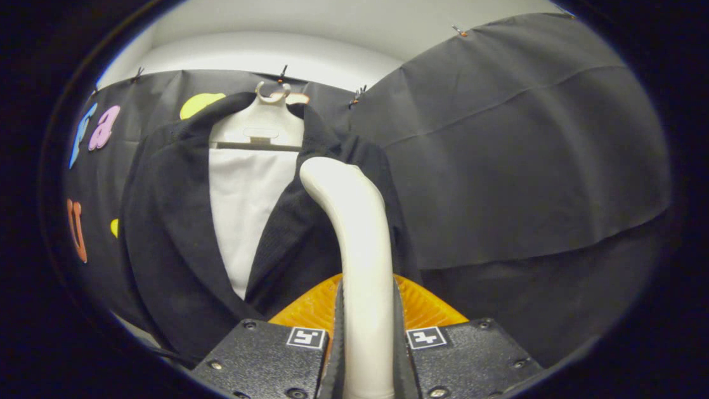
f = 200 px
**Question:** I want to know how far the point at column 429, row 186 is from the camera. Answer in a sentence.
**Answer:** The distance between the lens and the point at column 429, row 186 is 46.1 cm.

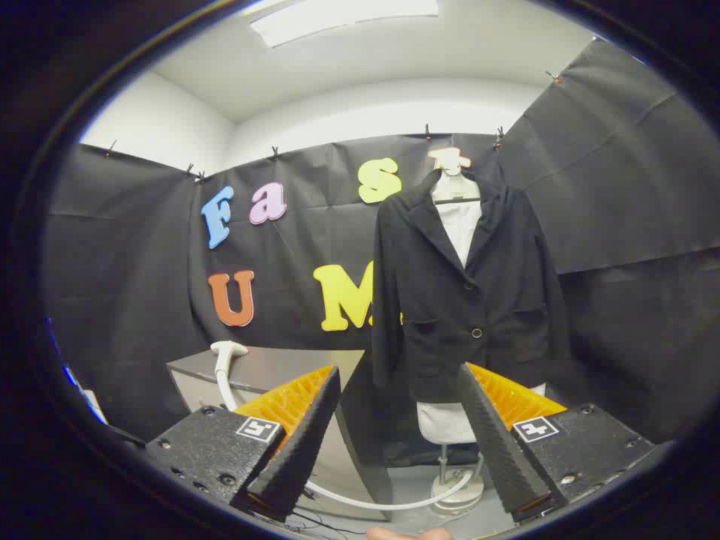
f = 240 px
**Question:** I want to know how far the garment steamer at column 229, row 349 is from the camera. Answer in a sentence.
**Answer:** The distance between the lens and the garment steamer at column 229, row 349 is 58.3 cm.

